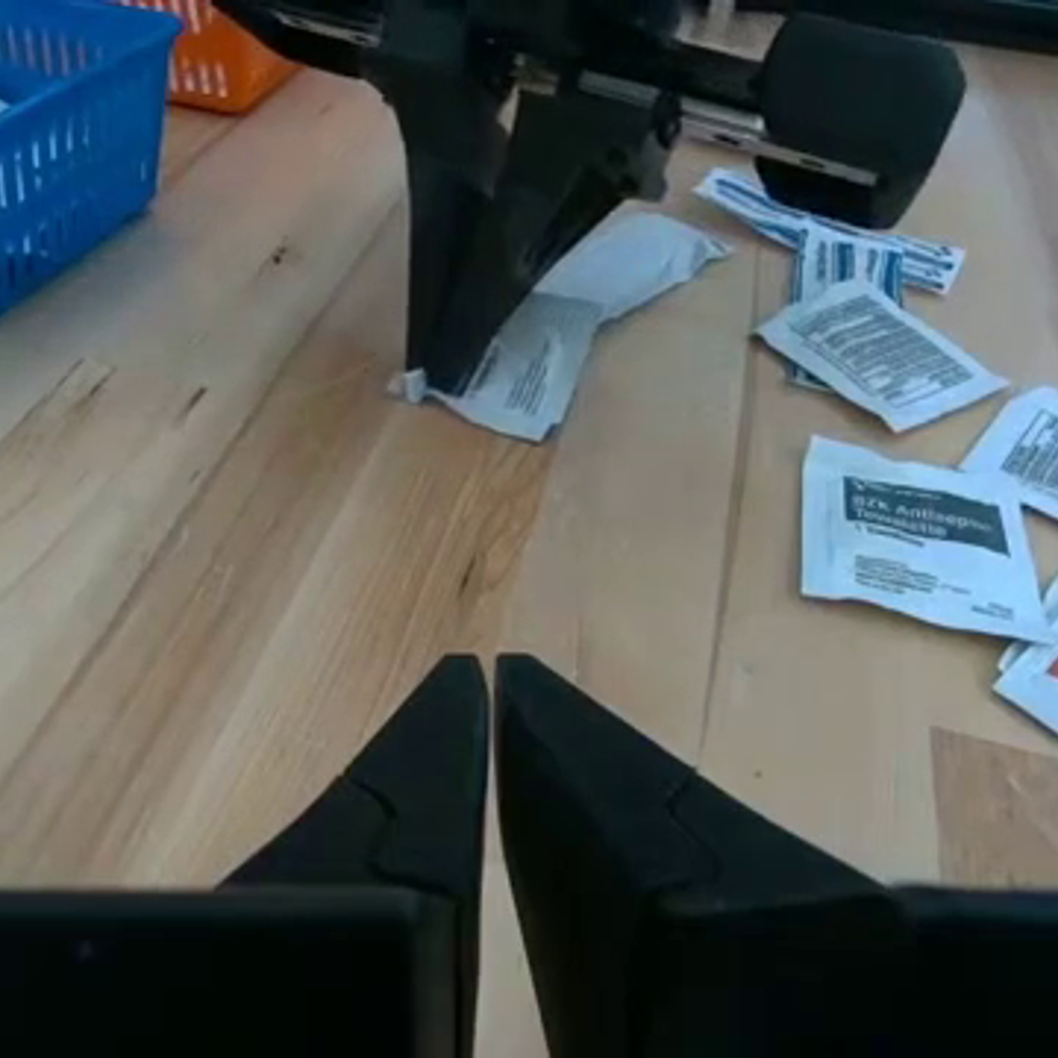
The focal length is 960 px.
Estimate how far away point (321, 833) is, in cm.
6.5
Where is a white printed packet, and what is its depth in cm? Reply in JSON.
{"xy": [912, 527], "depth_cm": 23.0}
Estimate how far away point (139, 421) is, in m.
0.250
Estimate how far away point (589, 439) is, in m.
0.251
